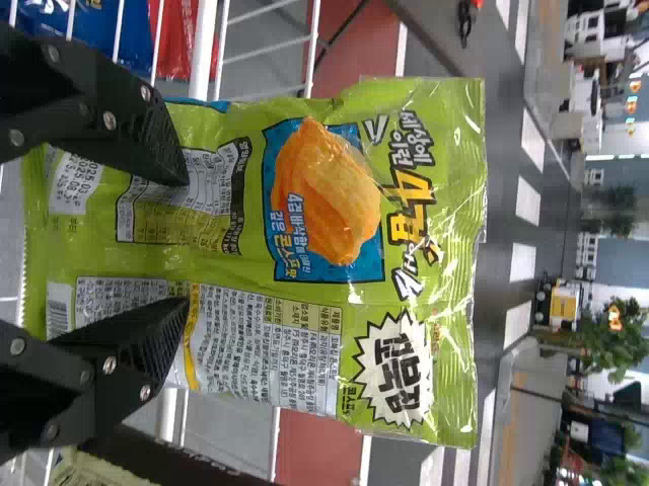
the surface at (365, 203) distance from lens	160 mm.
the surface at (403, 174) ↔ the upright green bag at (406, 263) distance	38 mm.
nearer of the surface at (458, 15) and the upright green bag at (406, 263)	The upright green bag at (406, 263).
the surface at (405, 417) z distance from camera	178 mm.
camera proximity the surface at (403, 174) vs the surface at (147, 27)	The surface at (403, 174).
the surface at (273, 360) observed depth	168 mm.
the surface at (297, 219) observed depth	163 mm.
